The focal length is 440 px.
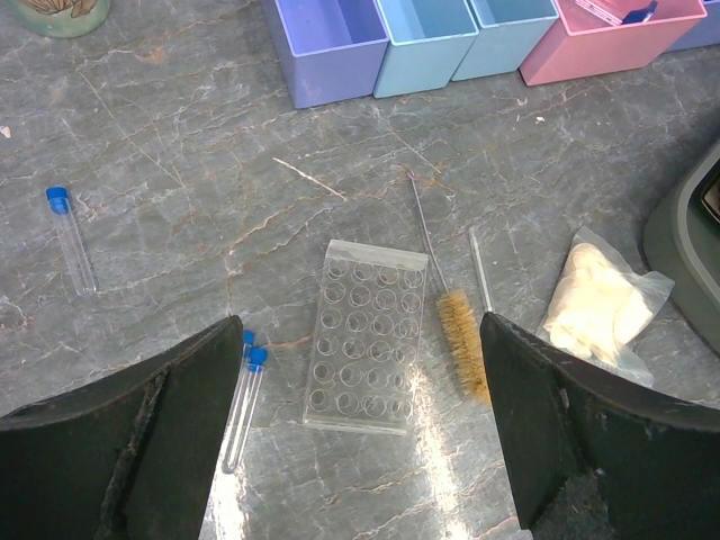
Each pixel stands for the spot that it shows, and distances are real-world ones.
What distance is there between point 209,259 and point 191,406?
249 millimetres

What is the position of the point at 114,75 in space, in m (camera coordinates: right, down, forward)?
(-0.206, -0.160, 0.356)

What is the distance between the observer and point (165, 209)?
34.0 centimetres

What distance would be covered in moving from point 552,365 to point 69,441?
9.1cm

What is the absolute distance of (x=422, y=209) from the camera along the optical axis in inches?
14.91

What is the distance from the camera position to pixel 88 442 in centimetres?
6.7

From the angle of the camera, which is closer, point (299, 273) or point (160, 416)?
point (160, 416)

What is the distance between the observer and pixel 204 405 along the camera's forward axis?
113 mm

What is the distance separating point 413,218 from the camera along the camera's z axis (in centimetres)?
37.5

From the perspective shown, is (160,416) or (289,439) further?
(289,439)

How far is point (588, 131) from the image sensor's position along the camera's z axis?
0.430 m

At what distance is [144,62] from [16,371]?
0.257 meters

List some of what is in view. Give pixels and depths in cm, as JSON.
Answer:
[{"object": "whitish bag", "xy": [602, 302], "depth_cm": 36.4}, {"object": "amber brush", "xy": [461, 354], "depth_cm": 34.3}, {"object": "rack", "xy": [366, 334], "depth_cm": 34.3}]

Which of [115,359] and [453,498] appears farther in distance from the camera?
[453,498]

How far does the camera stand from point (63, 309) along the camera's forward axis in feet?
1.023

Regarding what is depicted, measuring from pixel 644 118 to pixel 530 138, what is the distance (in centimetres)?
13.6

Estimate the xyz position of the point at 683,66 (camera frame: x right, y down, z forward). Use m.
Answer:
(0.342, -0.221, 0.471)

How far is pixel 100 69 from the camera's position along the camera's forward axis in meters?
0.355
